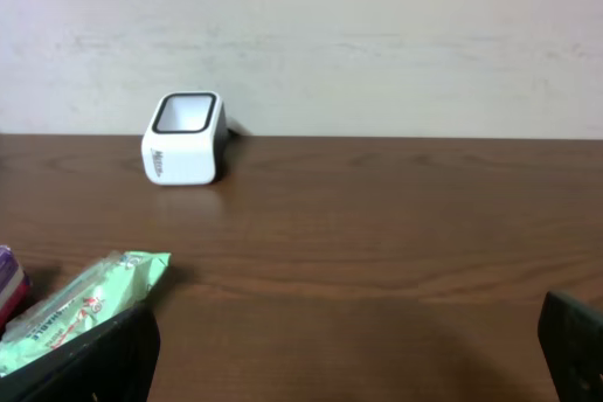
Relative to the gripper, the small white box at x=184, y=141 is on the left.
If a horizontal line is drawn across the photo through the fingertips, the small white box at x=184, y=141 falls above it.
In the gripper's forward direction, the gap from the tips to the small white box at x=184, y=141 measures 36.5 centimeters.
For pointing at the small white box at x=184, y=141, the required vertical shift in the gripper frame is down.
